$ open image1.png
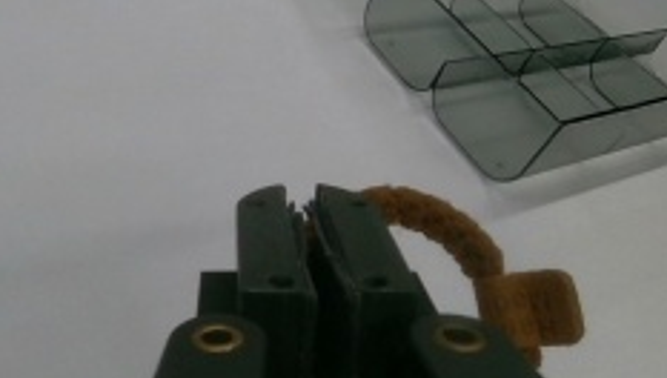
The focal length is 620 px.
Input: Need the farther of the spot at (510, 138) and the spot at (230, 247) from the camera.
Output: spot at (510, 138)
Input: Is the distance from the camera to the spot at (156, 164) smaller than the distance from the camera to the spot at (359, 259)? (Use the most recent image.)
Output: No.
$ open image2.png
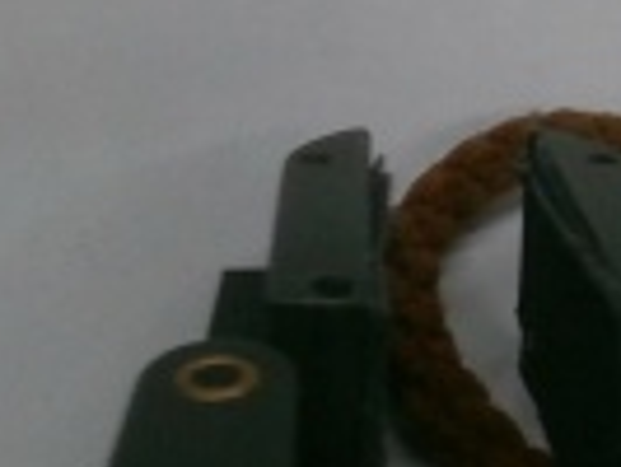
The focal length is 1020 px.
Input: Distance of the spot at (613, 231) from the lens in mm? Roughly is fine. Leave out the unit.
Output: 79
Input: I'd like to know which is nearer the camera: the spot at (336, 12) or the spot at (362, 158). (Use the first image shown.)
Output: spot at (362, 158)
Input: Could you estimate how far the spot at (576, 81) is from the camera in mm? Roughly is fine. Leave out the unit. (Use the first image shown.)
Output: 361
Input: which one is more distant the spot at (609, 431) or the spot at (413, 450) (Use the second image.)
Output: spot at (413, 450)
